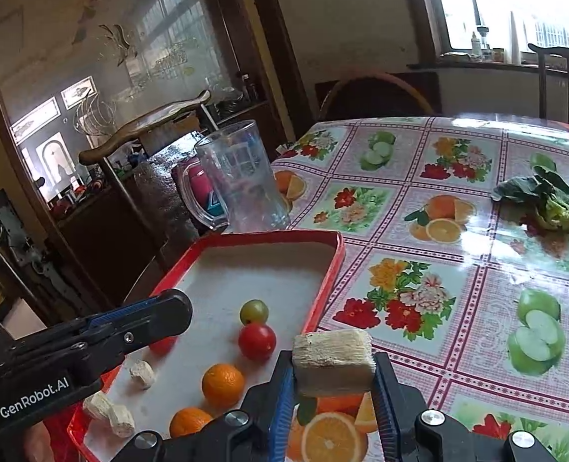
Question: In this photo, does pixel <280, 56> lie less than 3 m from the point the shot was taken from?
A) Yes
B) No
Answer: A

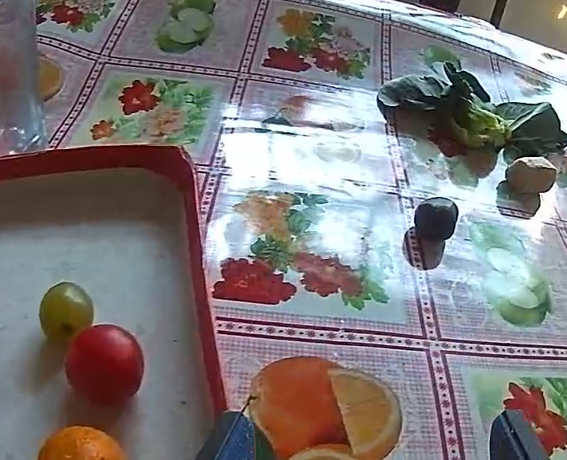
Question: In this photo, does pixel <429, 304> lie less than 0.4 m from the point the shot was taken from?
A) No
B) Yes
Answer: B

